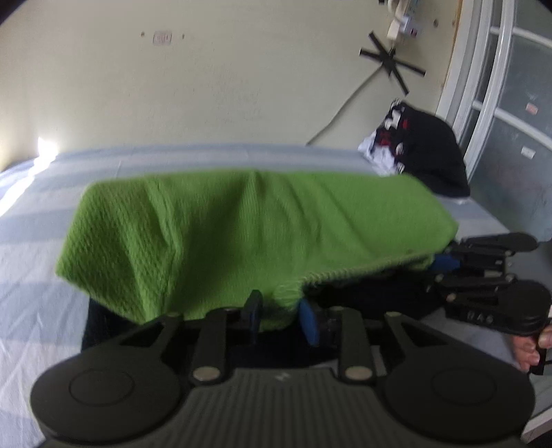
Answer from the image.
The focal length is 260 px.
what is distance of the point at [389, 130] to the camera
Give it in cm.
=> About 49.9 cm
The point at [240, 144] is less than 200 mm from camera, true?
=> No
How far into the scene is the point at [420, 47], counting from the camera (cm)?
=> About 48.2 cm
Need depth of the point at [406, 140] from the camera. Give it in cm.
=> About 46.9 cm
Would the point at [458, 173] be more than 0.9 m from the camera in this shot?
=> No
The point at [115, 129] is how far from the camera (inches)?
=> About 15.8 in
